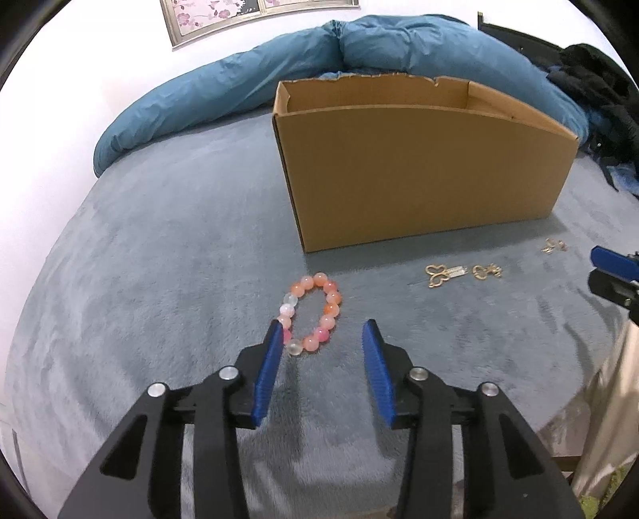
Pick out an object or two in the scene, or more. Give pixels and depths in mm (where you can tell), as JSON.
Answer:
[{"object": "blue duvet", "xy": [280, 76], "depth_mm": 476}, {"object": "ring charm", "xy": [485, 272]}, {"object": "butterfly charm", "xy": [437, 276], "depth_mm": 169}, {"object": "open cardboard box", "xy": [419, 172], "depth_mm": 148}]

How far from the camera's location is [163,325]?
165 mm

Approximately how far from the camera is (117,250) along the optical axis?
238mm

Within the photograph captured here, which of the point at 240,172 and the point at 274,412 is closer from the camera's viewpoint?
the point at 274,412

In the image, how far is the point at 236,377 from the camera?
76 millimetres

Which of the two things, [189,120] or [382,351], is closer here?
[382,351]

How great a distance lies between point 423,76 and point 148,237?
59.7cm

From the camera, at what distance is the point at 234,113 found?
556 mm

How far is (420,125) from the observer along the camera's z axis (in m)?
0.12

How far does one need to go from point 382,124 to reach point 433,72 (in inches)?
18.14

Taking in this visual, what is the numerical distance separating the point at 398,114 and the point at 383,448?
0.19 meters

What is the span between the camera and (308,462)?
0.348 feet

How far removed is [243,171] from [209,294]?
205 mm

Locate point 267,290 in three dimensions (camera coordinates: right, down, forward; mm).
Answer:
(-39, 16, 180)

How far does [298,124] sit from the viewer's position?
0.12 meters

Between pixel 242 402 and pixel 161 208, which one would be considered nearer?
pixel 242 402

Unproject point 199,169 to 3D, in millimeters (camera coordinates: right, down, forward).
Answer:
(-200, -164, 349)

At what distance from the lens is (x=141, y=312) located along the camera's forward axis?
17.5 cm
